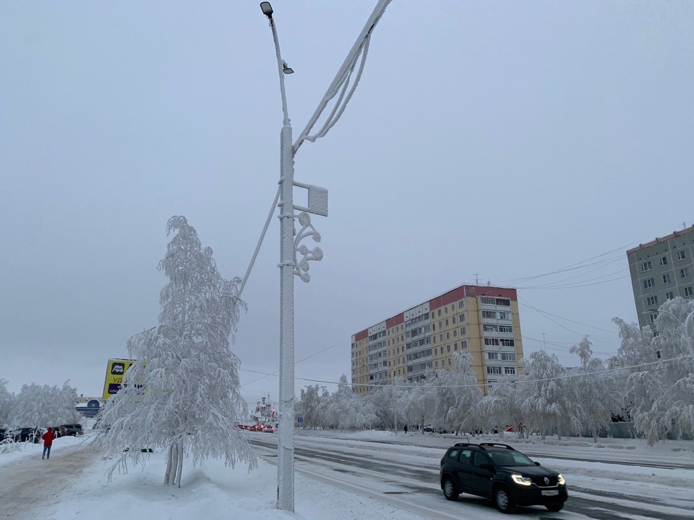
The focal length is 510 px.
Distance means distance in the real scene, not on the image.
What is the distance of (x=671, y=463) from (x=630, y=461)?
1.81 metres

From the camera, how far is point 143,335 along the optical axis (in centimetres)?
1634

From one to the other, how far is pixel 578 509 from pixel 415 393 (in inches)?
2290

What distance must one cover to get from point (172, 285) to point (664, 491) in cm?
1642

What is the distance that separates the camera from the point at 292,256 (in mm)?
9492

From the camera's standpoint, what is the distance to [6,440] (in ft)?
125

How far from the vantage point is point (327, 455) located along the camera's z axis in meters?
33.4

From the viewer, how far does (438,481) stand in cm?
1856

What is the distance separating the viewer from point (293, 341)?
9.06 m

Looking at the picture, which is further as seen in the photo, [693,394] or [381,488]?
[693,394]

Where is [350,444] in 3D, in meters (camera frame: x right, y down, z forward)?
(0.31, 16.44, 45.31)

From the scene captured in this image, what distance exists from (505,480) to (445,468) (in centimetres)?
285

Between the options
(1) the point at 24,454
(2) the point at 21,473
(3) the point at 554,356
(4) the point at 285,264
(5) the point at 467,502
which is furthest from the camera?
(3) the point at 554,356

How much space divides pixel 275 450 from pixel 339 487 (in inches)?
816

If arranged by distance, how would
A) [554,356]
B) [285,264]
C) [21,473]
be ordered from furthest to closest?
[554,356], [21,473], [285,264]

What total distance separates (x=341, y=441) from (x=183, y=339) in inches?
1480

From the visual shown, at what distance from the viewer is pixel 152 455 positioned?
28750 mm

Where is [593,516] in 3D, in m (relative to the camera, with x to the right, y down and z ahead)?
(5.62, 5.85, 11.59)

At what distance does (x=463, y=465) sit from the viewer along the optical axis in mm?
14336

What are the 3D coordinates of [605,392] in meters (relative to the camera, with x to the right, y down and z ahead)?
(22.92, 11.78, 45.03)

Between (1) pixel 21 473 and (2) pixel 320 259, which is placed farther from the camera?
(1) pixel 21 473

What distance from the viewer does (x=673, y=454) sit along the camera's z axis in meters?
31.8

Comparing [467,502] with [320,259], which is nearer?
[320,259]
